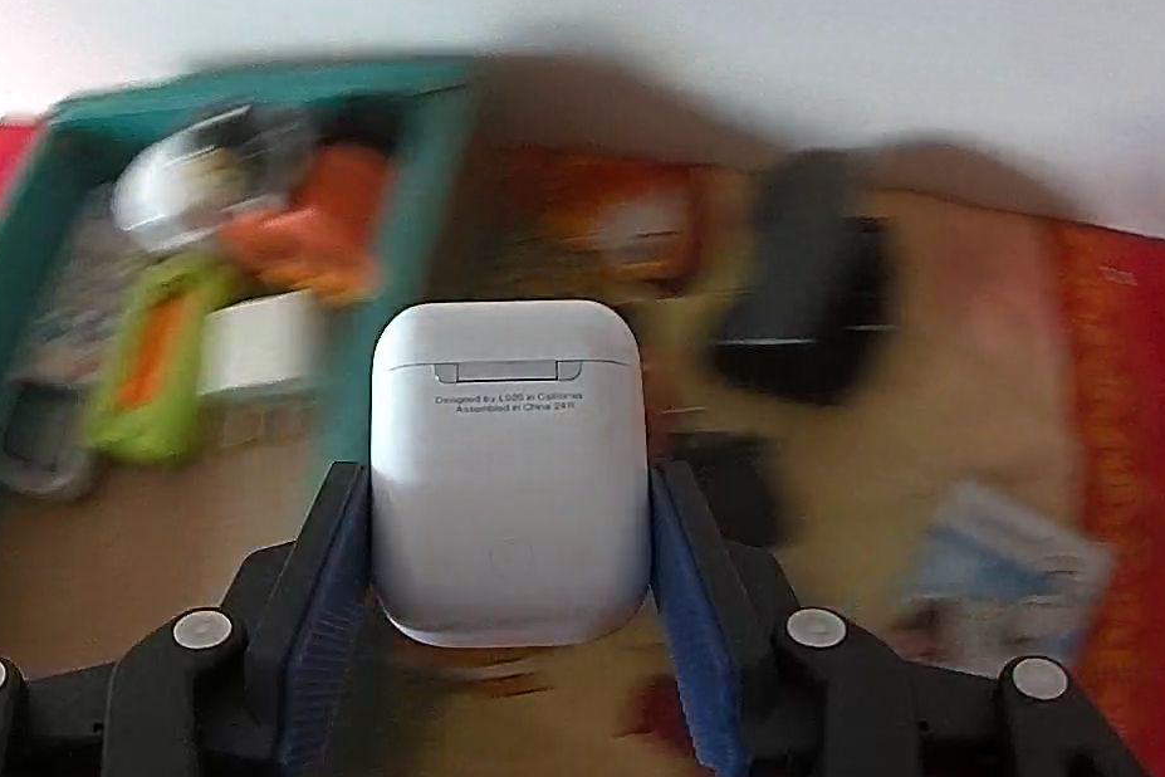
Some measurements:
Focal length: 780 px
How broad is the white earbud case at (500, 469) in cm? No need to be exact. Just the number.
4

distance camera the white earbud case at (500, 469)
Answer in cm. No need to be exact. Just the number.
11

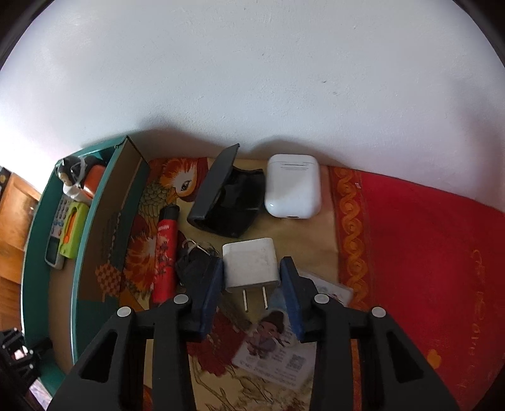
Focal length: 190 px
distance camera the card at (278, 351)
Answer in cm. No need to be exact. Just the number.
11

